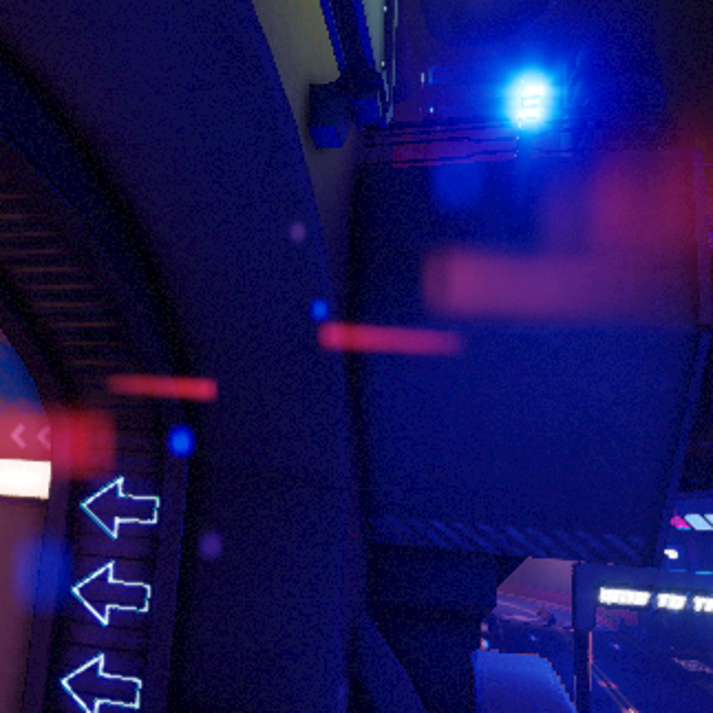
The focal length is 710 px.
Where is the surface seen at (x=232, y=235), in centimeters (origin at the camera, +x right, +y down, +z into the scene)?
(-167, -160, 919)

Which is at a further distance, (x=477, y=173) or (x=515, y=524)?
(x=515, y=524)

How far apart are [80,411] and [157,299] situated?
3014 millimetres

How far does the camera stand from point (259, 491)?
11.3m

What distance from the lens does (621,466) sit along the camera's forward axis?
477 inches

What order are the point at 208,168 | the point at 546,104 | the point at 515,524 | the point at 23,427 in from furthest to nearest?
the point at 546,104
the point at 515,524
the point at 23,427
the point at 208,168

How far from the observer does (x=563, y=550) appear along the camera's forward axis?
523 inches

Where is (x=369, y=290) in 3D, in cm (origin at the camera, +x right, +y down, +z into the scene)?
(14, -105, 1145)

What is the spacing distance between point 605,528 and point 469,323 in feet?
15.3

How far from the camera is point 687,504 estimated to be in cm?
5200

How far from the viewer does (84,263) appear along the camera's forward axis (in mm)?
9227

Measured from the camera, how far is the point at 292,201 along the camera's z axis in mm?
8677

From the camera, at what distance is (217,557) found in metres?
11.1

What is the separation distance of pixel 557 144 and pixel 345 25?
7264 cm

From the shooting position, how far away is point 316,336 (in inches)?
409

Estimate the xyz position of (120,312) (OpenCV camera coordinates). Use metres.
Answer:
(-3.37, -0.62, 9.62)

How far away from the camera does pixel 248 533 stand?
439 inches

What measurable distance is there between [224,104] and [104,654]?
8.75 metres

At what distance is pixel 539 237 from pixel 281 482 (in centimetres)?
550

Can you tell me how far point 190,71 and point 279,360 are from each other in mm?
4845

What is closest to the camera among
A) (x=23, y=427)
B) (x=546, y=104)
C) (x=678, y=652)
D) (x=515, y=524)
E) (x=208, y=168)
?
(x=208, y=168)

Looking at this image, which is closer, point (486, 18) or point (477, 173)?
point (477, 173)

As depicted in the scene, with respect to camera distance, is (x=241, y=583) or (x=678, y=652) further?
(x=678, y=652)
